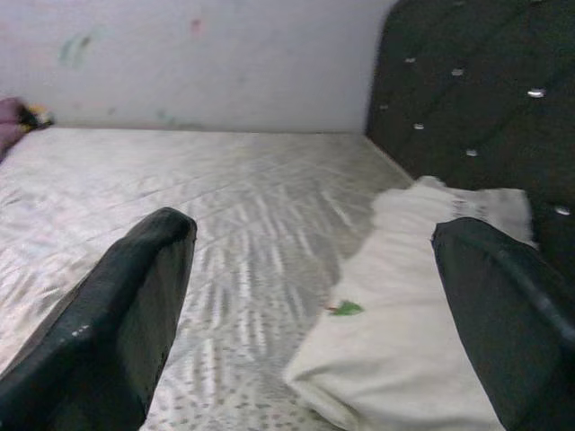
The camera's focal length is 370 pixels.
Query: farther from camera: point (102, 177) or point (64, 207)?
Result: Point (102, 177).
Query: Check: point (349, 399) nearer than 1 m to camera? True or false?
Result: True.
Query: what is distance of point (508, 370) to the camera
Roughly is fine.
Result: Approximately 0.07 m.
Query: Distance from camera to point (481, 166) minus distance to point (366, 374): what is it? Roughly is fine.
Result: Approximately 0.45 m.
Query: Measure the straight-line distance from point (349, 399) to point (366, 374). Roughly is fine.
Result: Approximately 0.04 m.
Query: Estimate depth: point (92, 213). Roughly is fine.
Result: Approximately 0.86 m.
Query: What's the distance between point (508, 370) and point (481, 166)? Roughly is fine.
Result: Approximately 0.92 m.
